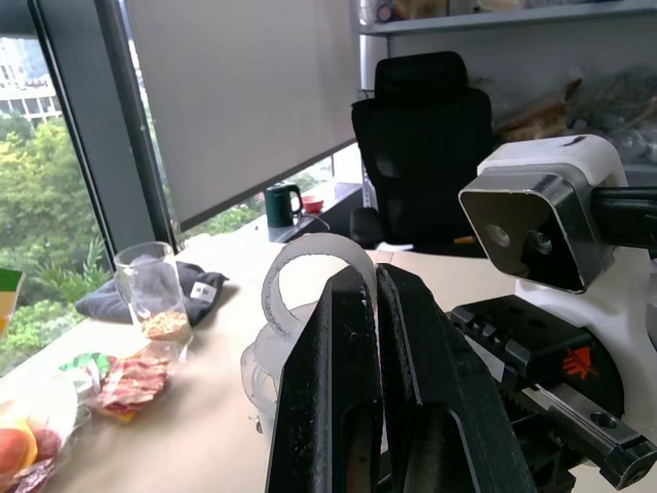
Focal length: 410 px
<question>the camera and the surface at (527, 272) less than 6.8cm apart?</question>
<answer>No</answer>
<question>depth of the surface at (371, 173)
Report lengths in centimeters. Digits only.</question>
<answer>129.6</answer>
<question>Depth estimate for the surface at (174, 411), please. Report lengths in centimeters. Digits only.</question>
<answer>39.6</answer>
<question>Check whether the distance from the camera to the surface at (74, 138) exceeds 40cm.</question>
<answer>Yes</answer>
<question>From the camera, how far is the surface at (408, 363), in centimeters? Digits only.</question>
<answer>6.6</answer>
